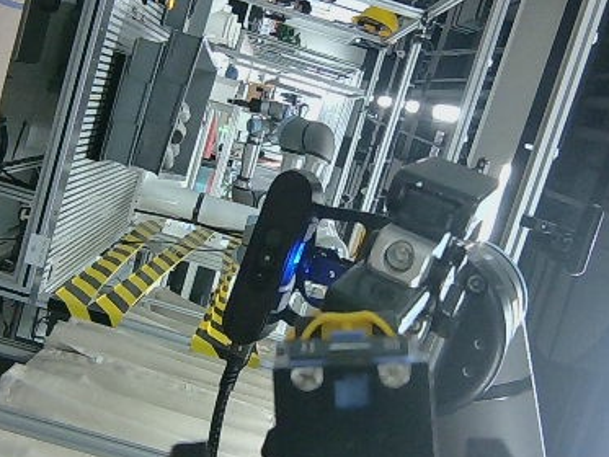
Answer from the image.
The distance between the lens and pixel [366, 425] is 25.2cm.
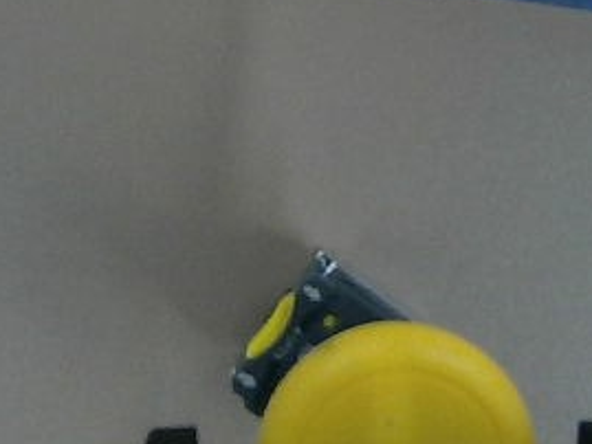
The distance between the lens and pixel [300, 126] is 20.9cm.
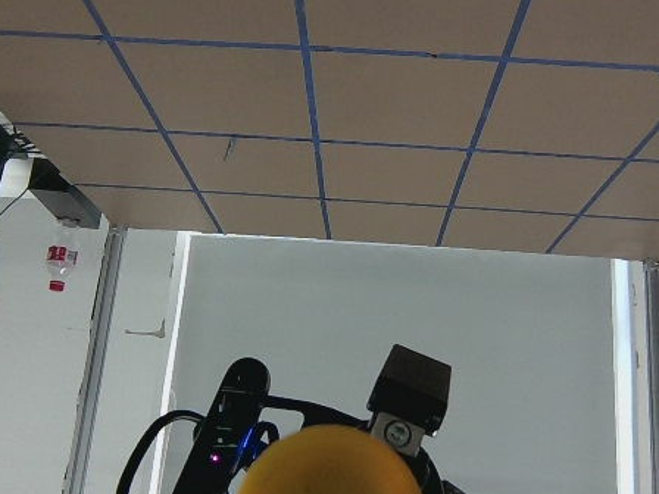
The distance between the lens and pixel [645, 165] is 105.1cm.
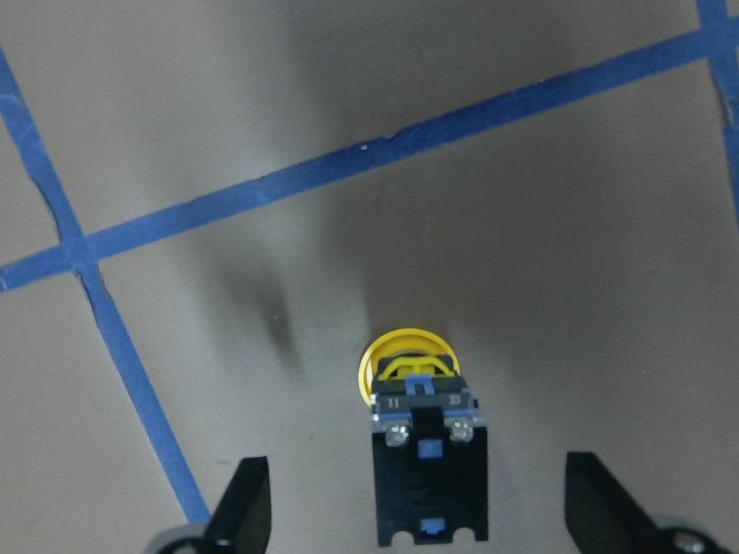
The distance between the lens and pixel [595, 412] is 21.5cm.
